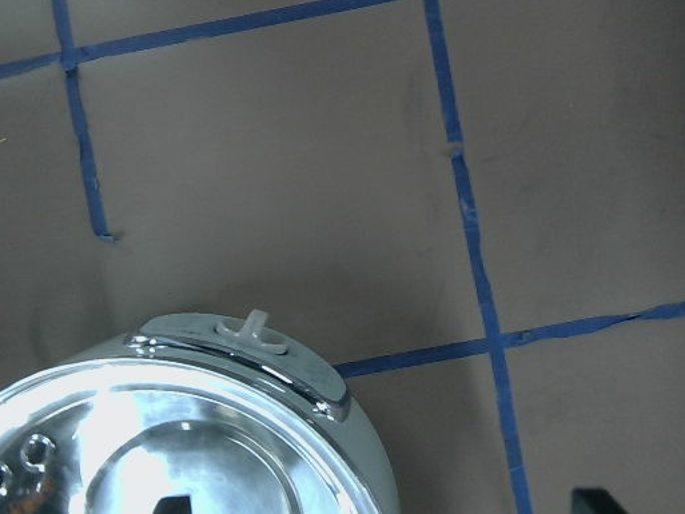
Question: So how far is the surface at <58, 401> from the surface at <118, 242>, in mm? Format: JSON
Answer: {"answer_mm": 145}

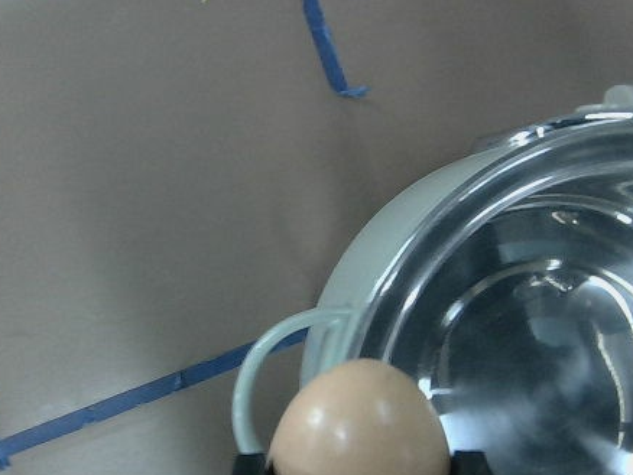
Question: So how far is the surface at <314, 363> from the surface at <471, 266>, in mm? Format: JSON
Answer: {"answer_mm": 88}

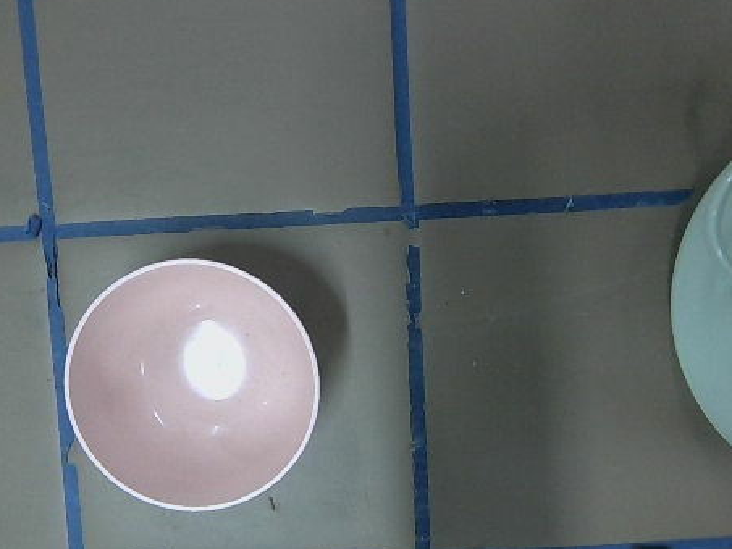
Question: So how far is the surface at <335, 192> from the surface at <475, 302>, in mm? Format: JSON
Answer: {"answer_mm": 118}

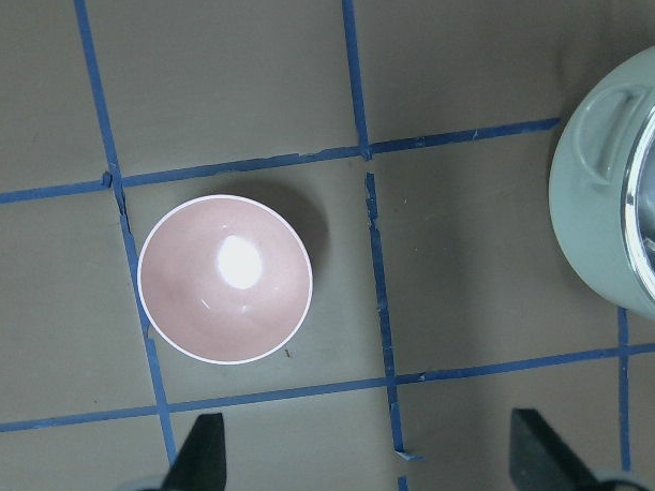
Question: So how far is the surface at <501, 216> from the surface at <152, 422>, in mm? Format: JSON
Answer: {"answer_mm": 415}

